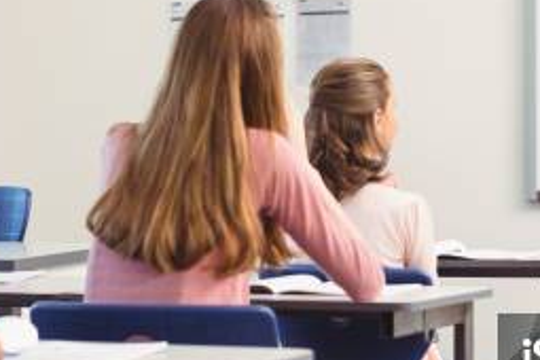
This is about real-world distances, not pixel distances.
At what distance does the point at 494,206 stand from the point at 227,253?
3.00 m

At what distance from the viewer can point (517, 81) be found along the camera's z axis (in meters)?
5.47

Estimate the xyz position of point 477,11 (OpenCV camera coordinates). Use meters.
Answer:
(0.69, -0.56, 5.51)

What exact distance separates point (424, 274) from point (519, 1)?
8.08 ft

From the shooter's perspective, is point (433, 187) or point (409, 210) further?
point (433, 187)

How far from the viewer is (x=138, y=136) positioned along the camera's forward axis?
2703 millimetres

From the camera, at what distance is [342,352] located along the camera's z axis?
10.9ft

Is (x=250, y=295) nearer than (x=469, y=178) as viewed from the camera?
Yes

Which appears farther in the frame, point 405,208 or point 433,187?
point 433,187

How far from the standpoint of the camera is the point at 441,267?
4.00 meters

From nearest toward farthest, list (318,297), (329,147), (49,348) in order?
(49,348), (318,297), (329,147)

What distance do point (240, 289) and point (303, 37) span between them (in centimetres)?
309

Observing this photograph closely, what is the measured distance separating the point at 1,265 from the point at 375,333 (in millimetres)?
990

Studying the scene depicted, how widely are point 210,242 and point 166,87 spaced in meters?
0.28

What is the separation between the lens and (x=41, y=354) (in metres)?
2.17

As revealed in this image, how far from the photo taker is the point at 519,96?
5468mm

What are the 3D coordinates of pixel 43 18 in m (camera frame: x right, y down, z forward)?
(-0.82, -0.59, 6.15)

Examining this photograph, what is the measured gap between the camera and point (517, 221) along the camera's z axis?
5483 millimetres

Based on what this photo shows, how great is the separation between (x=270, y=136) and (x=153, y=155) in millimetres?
217

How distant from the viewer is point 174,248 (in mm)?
2607

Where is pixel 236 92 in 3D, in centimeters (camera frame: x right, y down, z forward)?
(-5, -14, 269)

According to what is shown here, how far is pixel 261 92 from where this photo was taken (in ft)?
9.04

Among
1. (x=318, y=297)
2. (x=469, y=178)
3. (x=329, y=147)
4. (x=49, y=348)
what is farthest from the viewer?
(x=469, y=178)
